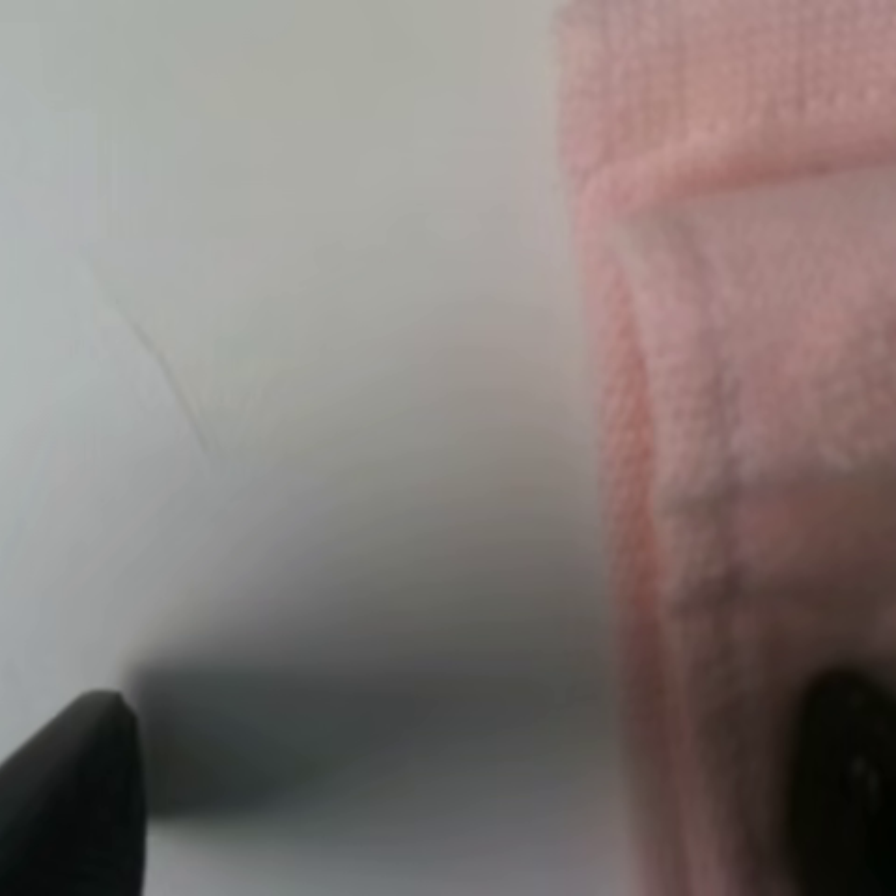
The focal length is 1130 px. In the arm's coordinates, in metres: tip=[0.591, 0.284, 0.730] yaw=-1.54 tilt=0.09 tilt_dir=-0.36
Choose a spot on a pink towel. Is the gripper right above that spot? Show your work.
Pink towel: pixel (790, 167)
Spot straight below the gripper: (456, 731)
Error right in the picture ~ 0.031 m
Error up in the picture ~ 0.059 m
Picture right, in the arm's axes = (cos(yaw), sin(yaw)) = (cos(-1.54), sin(-1.54)) = (0.031, -1.000)
Picture up, in the arm's axes = (-sin(yaw), cos(yaw)) = (1.000, 0.031)
Move = error right * picture right + error up * picture up = 0.031 * (0.031, -1.000) + 0.059 * (1.000, 0.031) = (0.060, -0.029) m
Goal = tip + move = (0.591, 0.284) + (0.060, -0.029) = (0.651, 0.255) m
Distance to move = sqrt(0.060**2 + (-0.029)**2) = 0.067 m
Lined up (within 0.02 m)? 0.067 >= 0.02, so no
